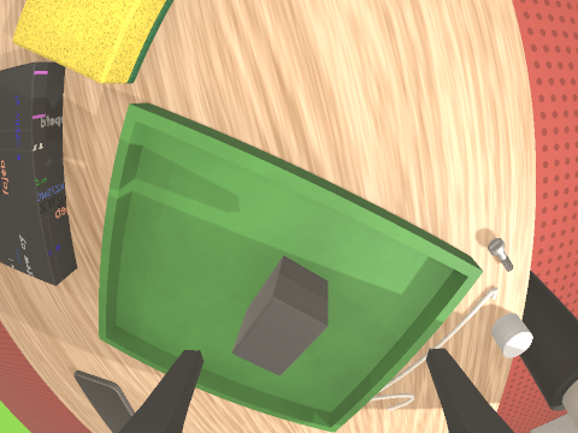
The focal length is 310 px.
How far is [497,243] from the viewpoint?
0.155 m

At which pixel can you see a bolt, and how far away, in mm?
[499, 249], 152 mm

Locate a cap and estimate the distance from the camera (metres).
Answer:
(511, 334), 0.162 metres

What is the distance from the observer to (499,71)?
0.419ft

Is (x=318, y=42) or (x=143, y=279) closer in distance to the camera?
(x=318, y=42)

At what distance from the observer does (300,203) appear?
166 mm

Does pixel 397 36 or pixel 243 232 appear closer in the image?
pixel 397 36

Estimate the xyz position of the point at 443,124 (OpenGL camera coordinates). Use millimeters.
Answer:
(81, 51, -144)

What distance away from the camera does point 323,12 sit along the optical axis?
0.432ft

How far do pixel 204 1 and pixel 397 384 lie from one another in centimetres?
29.9

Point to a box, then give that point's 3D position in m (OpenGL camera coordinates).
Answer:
[16, 168], at (-0.186, 0.036, -0.149)

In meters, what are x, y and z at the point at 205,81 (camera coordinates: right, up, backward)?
(-0.046, 0.073, -0.150)

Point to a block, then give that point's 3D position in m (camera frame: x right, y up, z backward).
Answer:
(283,318), at (-0.003, -0.048, -0.141)

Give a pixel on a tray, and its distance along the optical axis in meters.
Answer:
(226, 247), 0.180 meters

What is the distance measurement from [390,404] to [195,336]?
178 mm

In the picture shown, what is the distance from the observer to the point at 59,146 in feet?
0.551

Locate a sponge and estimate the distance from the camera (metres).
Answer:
(95, 12), 0.112 metres

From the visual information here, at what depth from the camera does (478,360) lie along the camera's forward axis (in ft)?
0.647

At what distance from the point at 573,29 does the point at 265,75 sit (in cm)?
113.2

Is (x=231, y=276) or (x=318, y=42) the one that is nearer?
(x=318, y=42)

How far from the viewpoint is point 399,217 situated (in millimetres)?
164

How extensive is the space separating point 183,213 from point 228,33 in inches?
4.14

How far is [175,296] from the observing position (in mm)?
199
